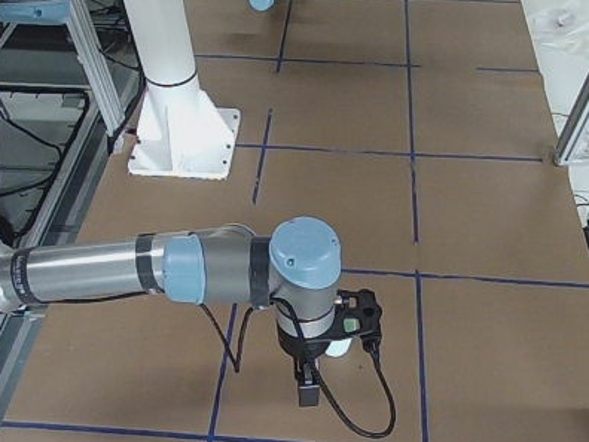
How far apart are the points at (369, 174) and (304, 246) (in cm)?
89.6
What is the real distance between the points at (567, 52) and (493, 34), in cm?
31.9
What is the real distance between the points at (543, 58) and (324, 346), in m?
1.656
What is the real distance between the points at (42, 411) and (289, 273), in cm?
73.9
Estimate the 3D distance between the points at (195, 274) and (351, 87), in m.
1.231
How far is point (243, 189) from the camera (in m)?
1.392
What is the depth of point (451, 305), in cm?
119.5
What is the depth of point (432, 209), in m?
1.358
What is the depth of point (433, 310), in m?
1.187
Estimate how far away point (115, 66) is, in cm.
133.5
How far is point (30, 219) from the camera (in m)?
2.294
